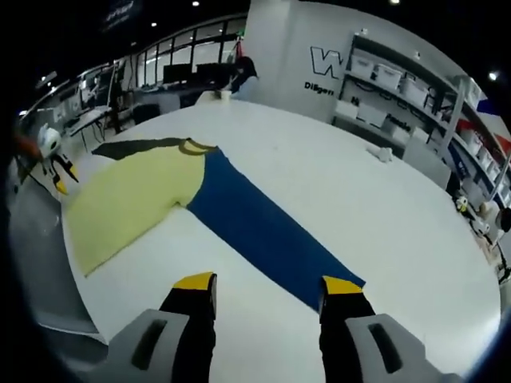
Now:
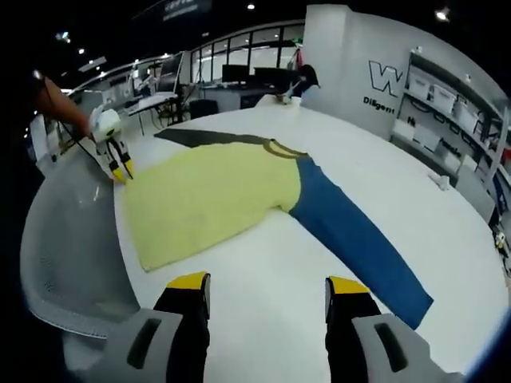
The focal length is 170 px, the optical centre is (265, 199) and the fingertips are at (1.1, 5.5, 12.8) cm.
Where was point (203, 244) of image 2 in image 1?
[121, 246]
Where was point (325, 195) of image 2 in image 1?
[227, 185]
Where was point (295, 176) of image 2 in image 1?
[200, 171]
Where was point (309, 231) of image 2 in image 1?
[203, 223]
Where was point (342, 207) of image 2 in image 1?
[243, 195]
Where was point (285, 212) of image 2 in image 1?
[183, 207]
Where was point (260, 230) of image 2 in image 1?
[163, 227]
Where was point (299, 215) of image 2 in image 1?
[195, 208]
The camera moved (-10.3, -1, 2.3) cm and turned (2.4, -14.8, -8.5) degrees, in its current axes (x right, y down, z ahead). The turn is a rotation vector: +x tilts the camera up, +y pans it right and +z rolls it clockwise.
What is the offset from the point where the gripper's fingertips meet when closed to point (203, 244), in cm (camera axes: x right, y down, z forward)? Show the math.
In image 1: (121, 246)
Lens distortion: too large to triangulate
Depth by eye ≈ 22.0 cm
Right of the camera ≈ -8.7 cm
Down from the camera ≈ 6.3 cm
Offset = (right, down, depth) − fingertips = (-8.7, 6.3, 22.0) − (1.1, 5.5, 12.8) = (-9.8, 0.8, 9.2) cm
Is that point where the fingertips would close? no
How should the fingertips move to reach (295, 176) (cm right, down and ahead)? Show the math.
In image 1: (200, 171)
Lens distortion: too large to triangulate
Depth by eye ≈ 35.9 cm
Right of the camera ≈ 6.6 cm
Down from the camera ≈ -4.9 cm
Offset = (right, down, depth) − fingertips = (6.6, -4.9, 35.9) − (1.1, 5.5, 12.8) = (5.5, -10.4, 23.1) cm
Is that point where the fingertips would close? no
